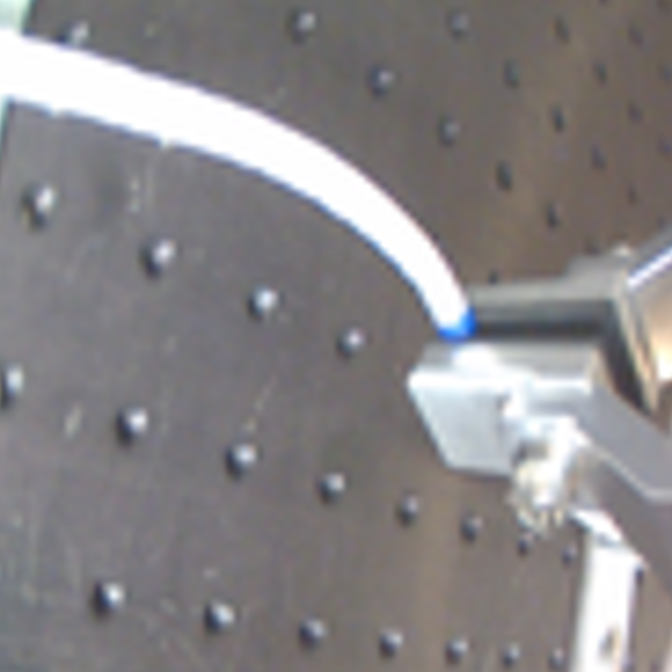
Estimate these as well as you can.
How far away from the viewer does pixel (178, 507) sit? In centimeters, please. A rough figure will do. 15 centimetres from the camera.
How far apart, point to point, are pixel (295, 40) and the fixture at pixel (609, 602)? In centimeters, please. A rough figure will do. Approximately 17 centimetres.
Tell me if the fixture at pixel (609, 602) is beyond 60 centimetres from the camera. no
